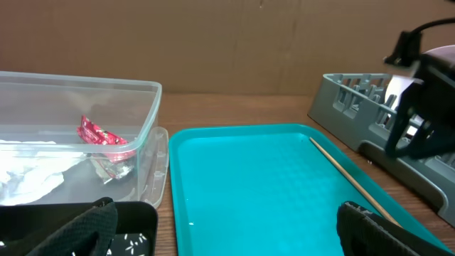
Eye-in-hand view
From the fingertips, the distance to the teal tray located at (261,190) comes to 24.7 centimetres.
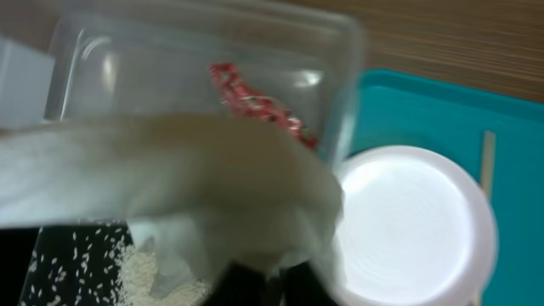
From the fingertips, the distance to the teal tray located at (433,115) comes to 28.2 centimetres.
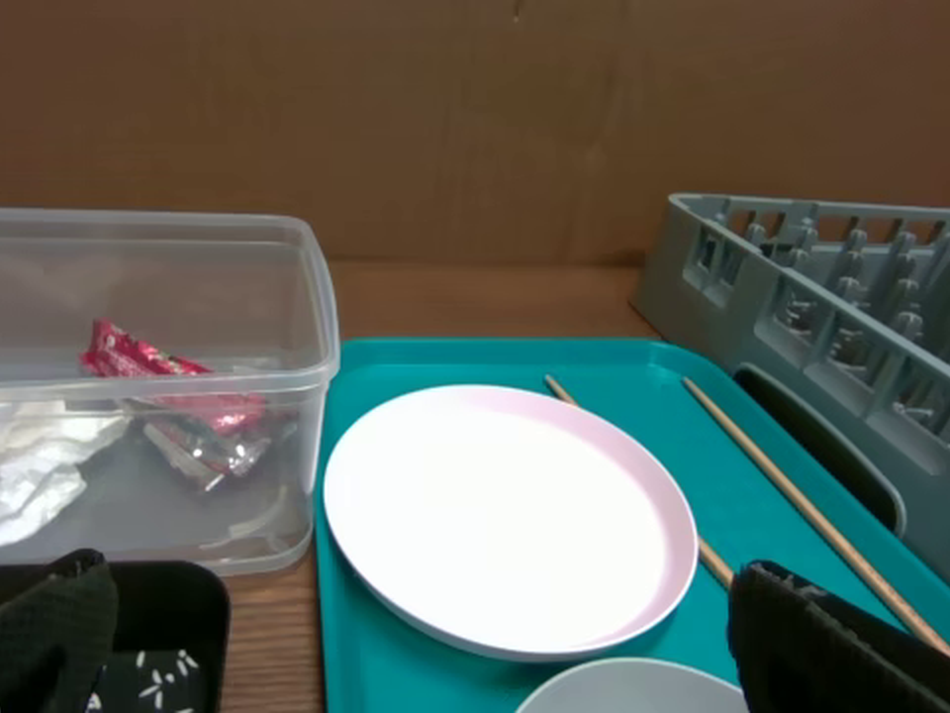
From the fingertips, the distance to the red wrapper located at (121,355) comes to 31.6 centimetres.
